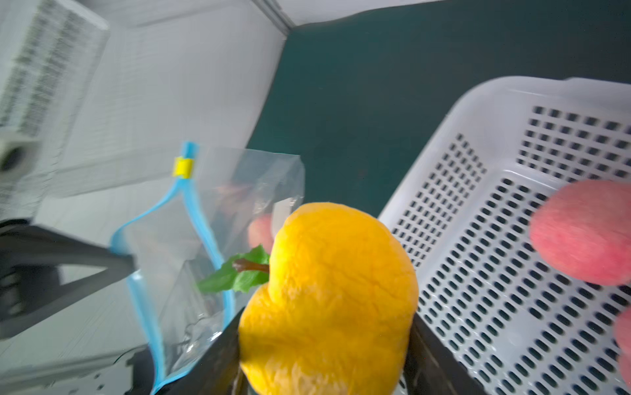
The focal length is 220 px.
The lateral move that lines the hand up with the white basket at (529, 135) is 7.6 inches to the right.
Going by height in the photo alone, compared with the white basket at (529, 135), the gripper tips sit lower.
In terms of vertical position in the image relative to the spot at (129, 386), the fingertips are further up.
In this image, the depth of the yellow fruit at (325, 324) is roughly 2.7 inches.
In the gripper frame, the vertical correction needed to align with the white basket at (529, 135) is 1.6 inches up.
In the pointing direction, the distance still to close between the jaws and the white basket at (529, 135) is 5.8 inches.
